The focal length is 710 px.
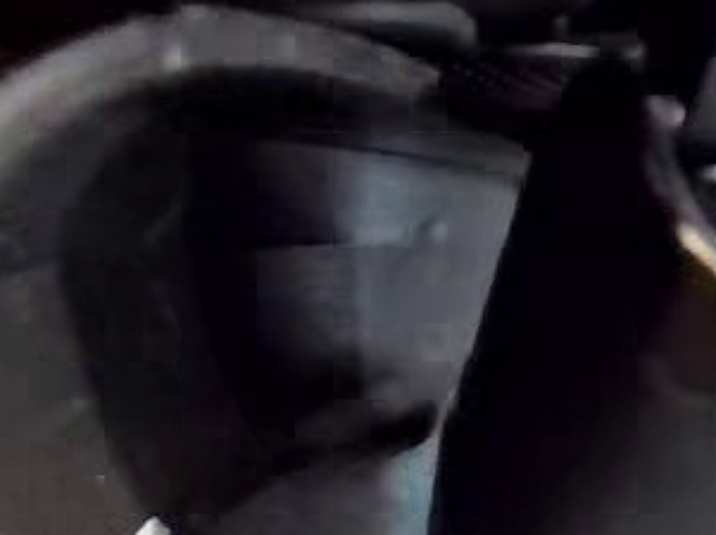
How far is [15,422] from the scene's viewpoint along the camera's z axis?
7.1 centimetres

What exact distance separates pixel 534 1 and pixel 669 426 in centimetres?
3.3

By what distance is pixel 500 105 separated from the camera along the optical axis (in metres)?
0.066

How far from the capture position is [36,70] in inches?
2.34

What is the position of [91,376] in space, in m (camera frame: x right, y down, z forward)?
(-0.028, 0.012, 0.074)

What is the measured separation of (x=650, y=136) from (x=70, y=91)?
4.6 centimetres

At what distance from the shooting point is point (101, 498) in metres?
0.078

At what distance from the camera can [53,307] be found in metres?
0.070

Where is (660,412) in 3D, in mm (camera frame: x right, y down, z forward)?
(23, 11, 53)

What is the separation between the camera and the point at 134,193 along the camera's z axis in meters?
0.069

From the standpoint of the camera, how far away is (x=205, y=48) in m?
0.063

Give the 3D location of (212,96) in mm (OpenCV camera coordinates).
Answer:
(-13, -16, 66)

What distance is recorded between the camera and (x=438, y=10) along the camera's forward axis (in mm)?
57

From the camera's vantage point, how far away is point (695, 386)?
5.0cm

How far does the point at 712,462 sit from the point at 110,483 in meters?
0.060
